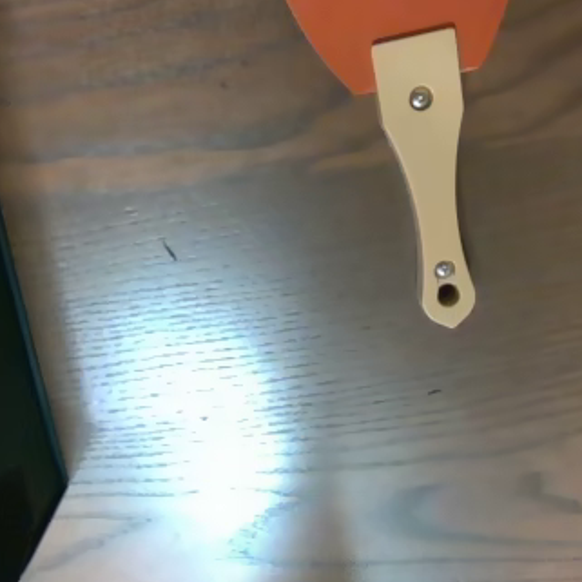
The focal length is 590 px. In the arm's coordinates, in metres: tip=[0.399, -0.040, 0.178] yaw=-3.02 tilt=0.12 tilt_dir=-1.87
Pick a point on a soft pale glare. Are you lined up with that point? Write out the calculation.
Soft pale glare: at (222, 423)
Going straight down, the gripper lands at: (289, 240)
Error right in the picture ~ -0.036 m
Error up in the picture ~ -0.098 m
Picture right, in the arm's axes = (cos(yaw), sin(yaw)) = (cos(-3.02), sin(-3.02)) = (-0.993, -0.121)
Picture up, in the arm's axes = (-sin(yaw), cos(yaw)) = (0.121, -0.993)
Move = error right * picture right + error up * picture up = -0.036 * (-0.993, -0.121) + (-0.098) * (0.121, -0.993) = (0.024, 0.102) m
New position = tip + move = (0.399, -0.040) + (0.024, 0.102) = (0.423, 0.062) m
Distance to move = sqrt(0.024**2 + 0.102**2) = 0.105 m
Lined up (within 0.02 m)? 0.105 >= 0.02, so no
